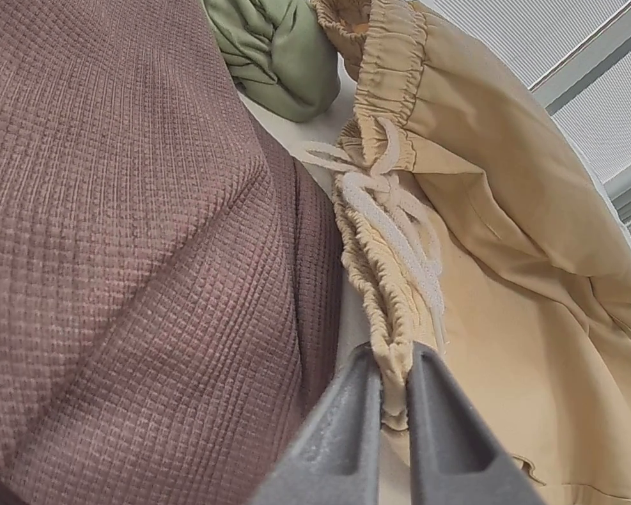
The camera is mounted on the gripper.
- depth at point (172, 149): 9.0 cm
- depth at point (188, 11): 11.9 cm
- depth at point (237, 342): 9.6 cm
- depth at point (217, 348): 9.1 cm
- depth at point (608, 309): 19.6 cm
- depth at point (329, 54): 16.9 cm
